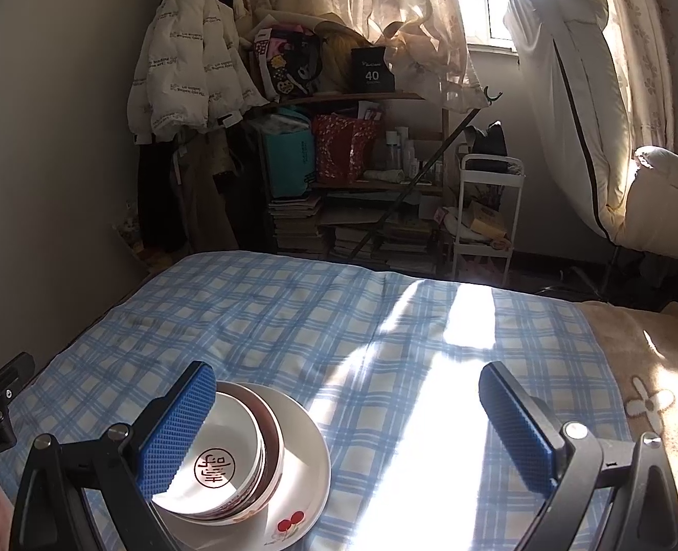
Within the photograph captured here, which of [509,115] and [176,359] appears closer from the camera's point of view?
[176,359]

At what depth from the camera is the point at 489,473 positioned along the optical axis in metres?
0.236

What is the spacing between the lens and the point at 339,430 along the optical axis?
30.4 cm

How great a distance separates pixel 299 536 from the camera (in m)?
0.200

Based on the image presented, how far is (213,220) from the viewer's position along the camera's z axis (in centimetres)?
118.7

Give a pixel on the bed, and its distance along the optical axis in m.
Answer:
[400, 323], 0.445 m

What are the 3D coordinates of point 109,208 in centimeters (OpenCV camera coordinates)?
(-97.6, -28.1, 105.7)

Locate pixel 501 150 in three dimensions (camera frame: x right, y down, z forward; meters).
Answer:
(0.452, -0.351, 0.750)

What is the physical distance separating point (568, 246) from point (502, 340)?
3.847 ft

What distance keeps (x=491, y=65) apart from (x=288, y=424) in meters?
1.348

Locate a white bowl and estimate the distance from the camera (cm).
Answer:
[216, 466], 22.3 cm

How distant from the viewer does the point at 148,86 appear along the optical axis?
27.46 inches

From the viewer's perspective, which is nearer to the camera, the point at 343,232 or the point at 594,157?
the point at 594,157

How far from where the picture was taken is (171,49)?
0.678 meters

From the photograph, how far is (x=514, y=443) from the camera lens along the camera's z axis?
70 mm

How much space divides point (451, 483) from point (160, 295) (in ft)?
1.912

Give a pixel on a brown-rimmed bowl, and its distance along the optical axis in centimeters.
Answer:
[274,451], 21.2 centimeters

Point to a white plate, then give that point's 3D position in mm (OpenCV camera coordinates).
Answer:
(302,451), at (-35, 165, 262)

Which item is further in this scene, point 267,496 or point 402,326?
point 402,326

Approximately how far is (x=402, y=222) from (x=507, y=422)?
1128 millimetres

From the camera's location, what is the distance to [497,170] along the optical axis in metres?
0.776
